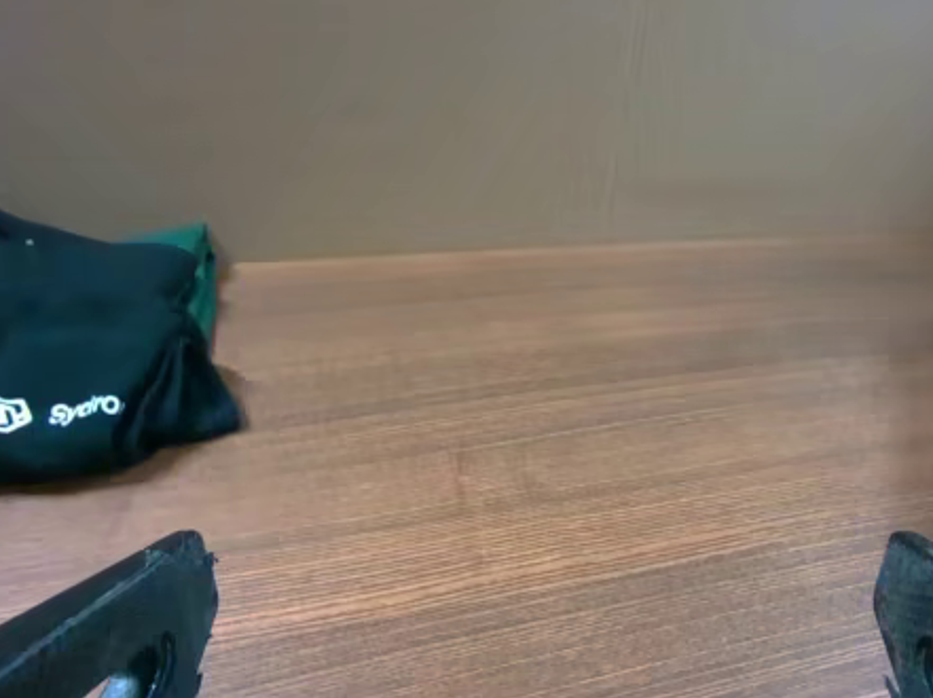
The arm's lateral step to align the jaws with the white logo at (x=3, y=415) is twenty-seven centimetres left.
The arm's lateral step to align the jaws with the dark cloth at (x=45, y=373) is twenty-six centimetres left.
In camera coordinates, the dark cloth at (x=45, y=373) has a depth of thirty-five centimetres.
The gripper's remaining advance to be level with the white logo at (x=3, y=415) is twenty centimetres.
